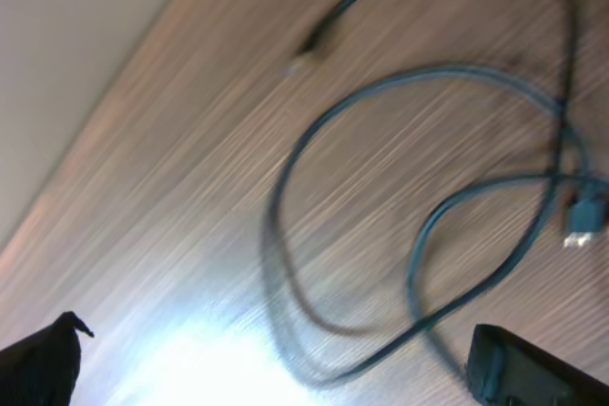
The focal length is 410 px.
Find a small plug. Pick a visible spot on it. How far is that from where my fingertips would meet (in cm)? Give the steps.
Where the fingertips would meet: at (279, 344), depth ≈ 9.5 cm
Small plug: at (586, 208), depth ≈ 22.4 cm
Forward = object depth - fingertip depth = 22.4 - 9.5 = 12.9 cm
Right of the fingertips ≈ 16.9 cm
Down from the fingertips ≈ -2.6 cm
Total distance = √(forward² + right² + down²) = √(12.9² + 16.9² + (-2.6)²) = 21.4 cm
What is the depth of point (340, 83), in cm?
28.7
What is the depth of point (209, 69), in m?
0.335
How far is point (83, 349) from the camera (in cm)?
40.0
